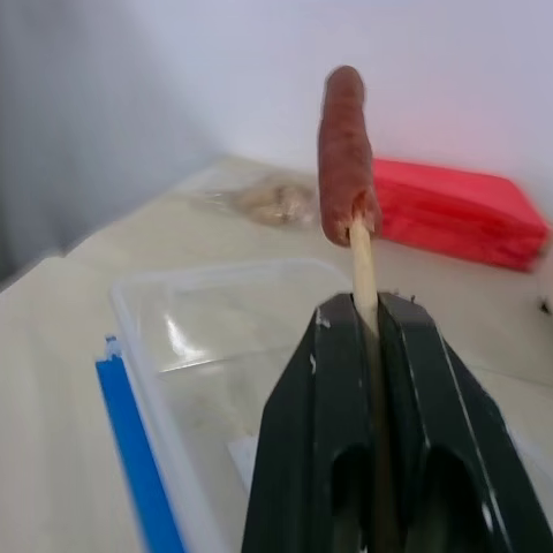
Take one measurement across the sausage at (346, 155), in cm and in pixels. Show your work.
Actual size ≈ 1.6 cm
Opposite edges: (318, 159), (371, 152)
Size in the image = √((371 - 318)² + (159 - 152)²) = 53 px
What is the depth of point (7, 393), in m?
0.231
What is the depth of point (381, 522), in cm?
6.4
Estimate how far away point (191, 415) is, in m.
0.232
